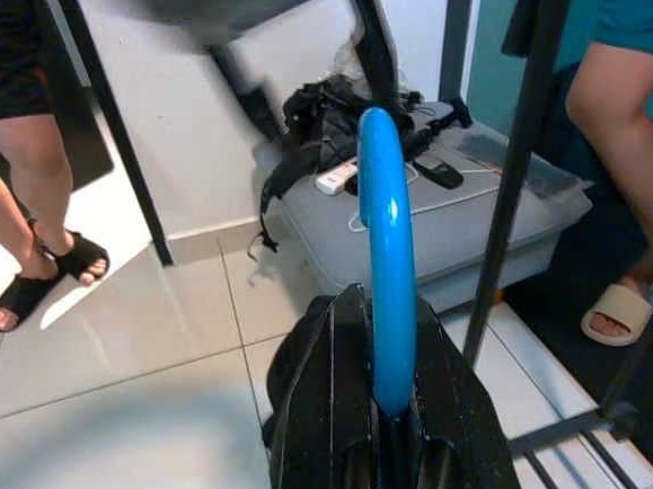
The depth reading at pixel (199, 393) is 92.6 cm.
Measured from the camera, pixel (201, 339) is 103.1 cm away.
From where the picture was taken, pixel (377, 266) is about 6.7 cm away.
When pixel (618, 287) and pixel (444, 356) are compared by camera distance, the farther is pixel (618, 287).
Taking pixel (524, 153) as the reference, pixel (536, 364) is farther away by 53.5 cm.
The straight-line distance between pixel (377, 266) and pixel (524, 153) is 35.2 cm.
